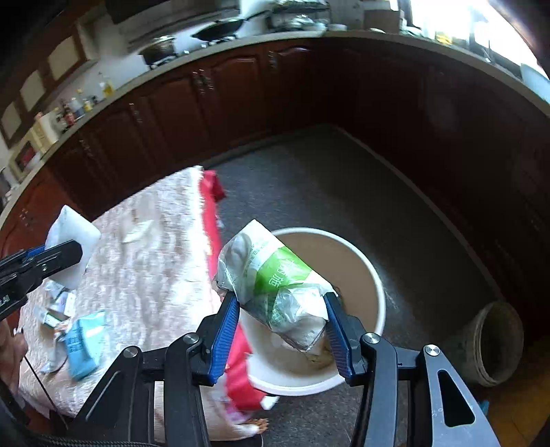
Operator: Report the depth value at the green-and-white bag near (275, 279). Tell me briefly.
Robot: Depth: 111 mm.
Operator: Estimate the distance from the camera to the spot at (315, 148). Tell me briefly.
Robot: 1245 mm or so.
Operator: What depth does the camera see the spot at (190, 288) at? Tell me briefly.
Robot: It's about 220 mm away.
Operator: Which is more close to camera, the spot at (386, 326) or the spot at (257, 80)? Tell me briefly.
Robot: That's the spot at (386, 326).
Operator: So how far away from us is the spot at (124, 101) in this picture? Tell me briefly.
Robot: About 715 mm.
